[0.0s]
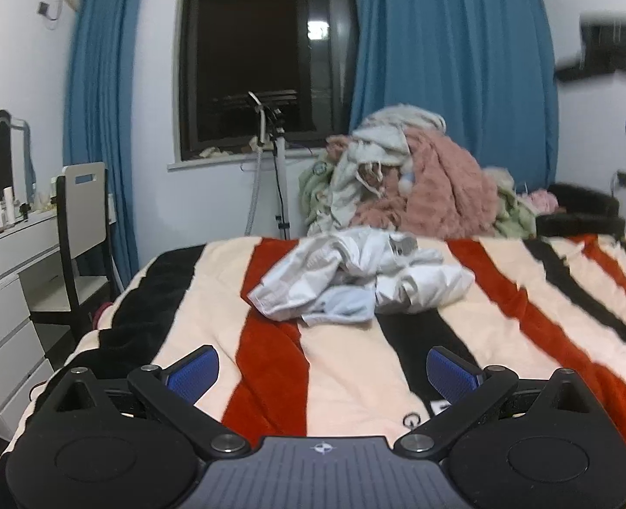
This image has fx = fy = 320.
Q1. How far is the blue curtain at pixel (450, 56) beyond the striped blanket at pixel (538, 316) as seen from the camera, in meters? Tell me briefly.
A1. 1.07 m, approximately.

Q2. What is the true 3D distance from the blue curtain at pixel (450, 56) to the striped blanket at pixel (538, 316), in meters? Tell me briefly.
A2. Best guess: 1.67 m.

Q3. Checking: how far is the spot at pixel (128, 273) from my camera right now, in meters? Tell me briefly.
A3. Roughly 1.65 m.

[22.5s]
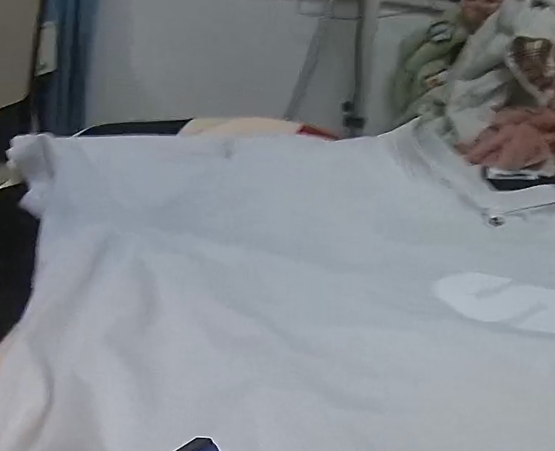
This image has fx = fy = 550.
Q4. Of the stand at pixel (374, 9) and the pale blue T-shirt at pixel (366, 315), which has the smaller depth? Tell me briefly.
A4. Closer: the pale blue T-shirt

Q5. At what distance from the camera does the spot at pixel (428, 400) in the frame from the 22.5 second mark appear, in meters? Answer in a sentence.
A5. Its depth is about 0.23 m.

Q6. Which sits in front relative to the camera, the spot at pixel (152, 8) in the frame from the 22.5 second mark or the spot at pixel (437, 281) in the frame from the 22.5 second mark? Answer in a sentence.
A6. The spot at pixel (437, 281) in the frame from the 22.5 second mark is closer to the camera.

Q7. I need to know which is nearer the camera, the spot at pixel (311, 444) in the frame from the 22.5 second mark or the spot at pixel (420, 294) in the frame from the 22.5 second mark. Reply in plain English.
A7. the spot at pixel (311, 444) in the frame from the 22.5 second mark

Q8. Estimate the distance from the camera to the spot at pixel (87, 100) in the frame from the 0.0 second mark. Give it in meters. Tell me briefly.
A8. About 1.36 m.

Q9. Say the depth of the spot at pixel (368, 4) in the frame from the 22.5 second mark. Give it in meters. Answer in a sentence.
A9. It's 1.21 m away.

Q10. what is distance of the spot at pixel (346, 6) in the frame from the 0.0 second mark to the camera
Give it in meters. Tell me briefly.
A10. Maybe 1.51 m.

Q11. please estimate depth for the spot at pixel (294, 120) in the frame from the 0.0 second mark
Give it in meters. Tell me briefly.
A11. Maybe 1.74 m.

